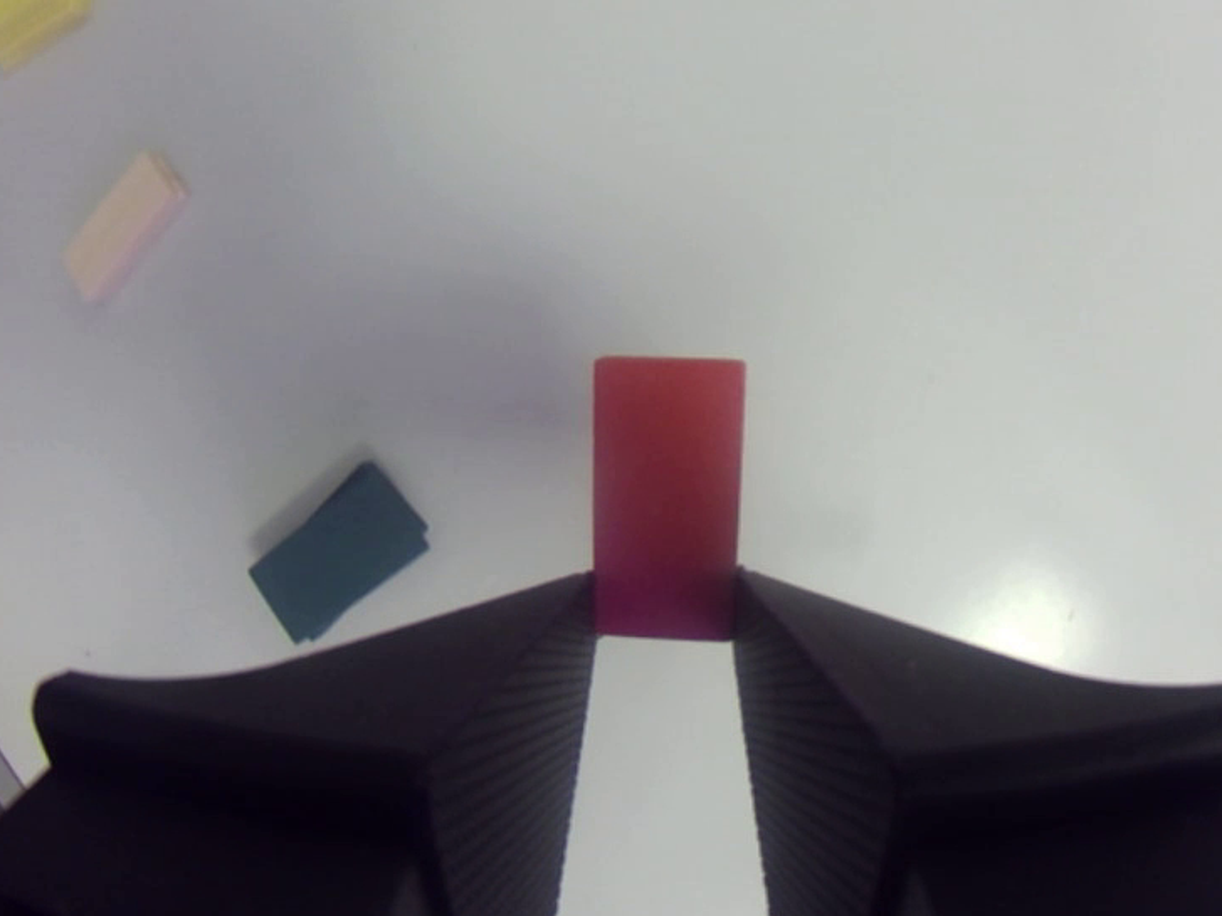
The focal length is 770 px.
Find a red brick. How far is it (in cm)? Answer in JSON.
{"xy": [669, 488], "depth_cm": 12.8}
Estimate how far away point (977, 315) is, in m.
0.17
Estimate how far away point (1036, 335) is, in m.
0.17
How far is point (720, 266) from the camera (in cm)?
17.1
